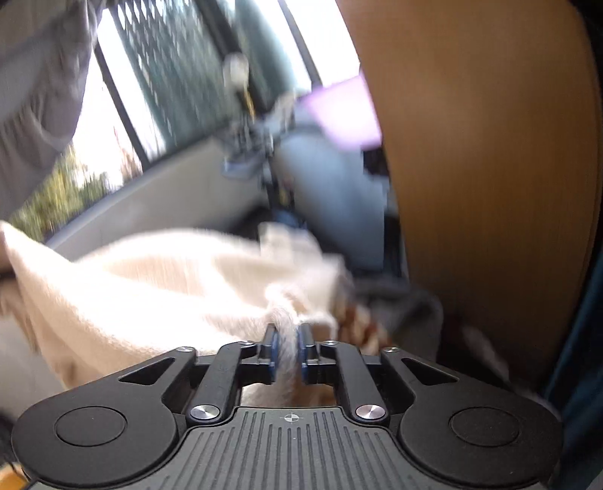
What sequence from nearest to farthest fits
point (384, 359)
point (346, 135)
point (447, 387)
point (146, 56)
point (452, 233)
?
point (447, 387)
point (384, 359)
point (452, 233)
point (346, 135)
point (146, 56)

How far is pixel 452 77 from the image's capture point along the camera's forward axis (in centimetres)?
21.4

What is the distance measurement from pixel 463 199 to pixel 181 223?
4.041 feet

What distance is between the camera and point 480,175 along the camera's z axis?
0.257 m

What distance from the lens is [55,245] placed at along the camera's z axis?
0.928 m

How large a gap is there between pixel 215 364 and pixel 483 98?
1.061 feet

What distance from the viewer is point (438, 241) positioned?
368mm

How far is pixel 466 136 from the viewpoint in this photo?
9.66 inches

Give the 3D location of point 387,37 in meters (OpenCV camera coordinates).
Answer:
(0.118, -0.265, 0.239)

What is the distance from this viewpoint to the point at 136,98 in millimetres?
1136

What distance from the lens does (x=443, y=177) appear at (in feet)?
1.000

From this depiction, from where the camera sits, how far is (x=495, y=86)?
7.13 inches

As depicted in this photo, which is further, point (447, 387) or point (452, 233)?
point (452, 233)

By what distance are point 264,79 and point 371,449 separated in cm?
170.2

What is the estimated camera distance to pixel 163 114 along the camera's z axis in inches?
48.91

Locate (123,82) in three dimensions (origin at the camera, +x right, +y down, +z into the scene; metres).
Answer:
(-0.865, -0.935, 1.066)

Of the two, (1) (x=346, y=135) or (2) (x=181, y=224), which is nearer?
(1) (x=346, y=135)

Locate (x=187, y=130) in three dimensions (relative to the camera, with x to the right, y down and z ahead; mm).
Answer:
(-548, -706, 1344)

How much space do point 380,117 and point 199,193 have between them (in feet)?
3.718

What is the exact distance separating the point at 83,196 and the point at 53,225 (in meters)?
0.211

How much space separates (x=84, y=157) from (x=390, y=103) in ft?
4.505

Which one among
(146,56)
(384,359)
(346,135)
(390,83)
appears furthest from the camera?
(146,56)

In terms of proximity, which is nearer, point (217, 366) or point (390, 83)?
point (217, 366)
